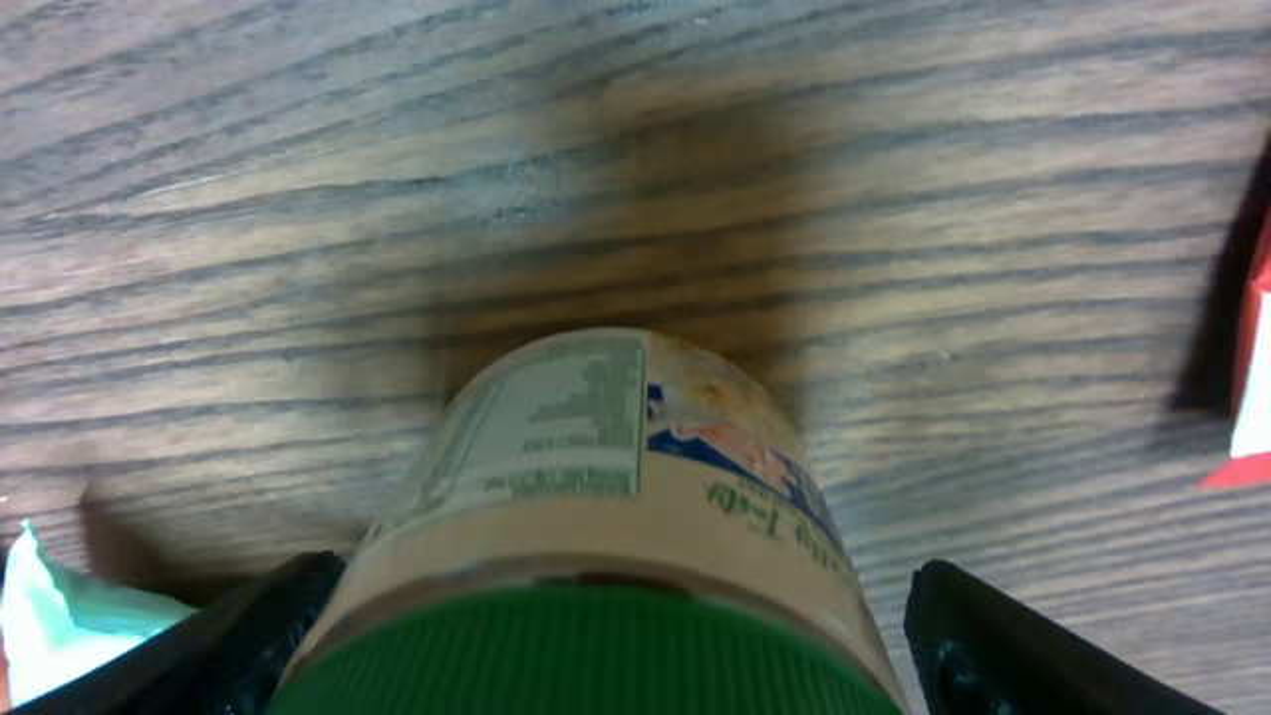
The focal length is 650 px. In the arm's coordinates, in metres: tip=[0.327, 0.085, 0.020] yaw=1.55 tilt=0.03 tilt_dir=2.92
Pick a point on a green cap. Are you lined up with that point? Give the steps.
Green cap: at (541, 648)
Where the gripper would land: (629, 486)
Gap right in the image ≈ -0.007 m
Gap up in the image ≈ 0.028 m (measured parallel to the ground, though from here the point appears below the landing spot)
Image right, in the arm's axes = (cos(yaw), sin(yaw)) = (cos(1.55), sin(1.55)) = (0.021, 1.000)
Image up, in the arm's axes = (-sin(yaw), cos(yaw)) = (-1.000, 0.021)
Move = gap right · image right + gap up · image up = -0.007 · (0.021, 1.000) + 0.028 · (-1.000, 0.021) = (-0.028, -0.006) m
Goal = tip + move = (0.327, 0.085) + (-0.028, -0.006) = (0.299, 0.079) m
Distance to move = √((-0.028)² + (-0.006)²) = 0.029 m
Lined up (within 0.02 m)? 0.029 ≥ 0.02, so no
